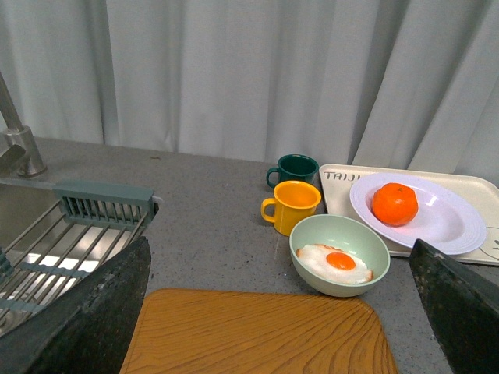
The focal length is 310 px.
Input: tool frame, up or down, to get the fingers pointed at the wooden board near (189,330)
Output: down
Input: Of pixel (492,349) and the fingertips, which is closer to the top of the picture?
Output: the fingertips
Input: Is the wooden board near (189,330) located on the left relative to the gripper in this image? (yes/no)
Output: yes
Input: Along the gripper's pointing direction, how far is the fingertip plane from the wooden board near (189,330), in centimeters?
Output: 14.7
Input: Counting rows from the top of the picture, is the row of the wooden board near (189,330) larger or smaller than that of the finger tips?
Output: larger
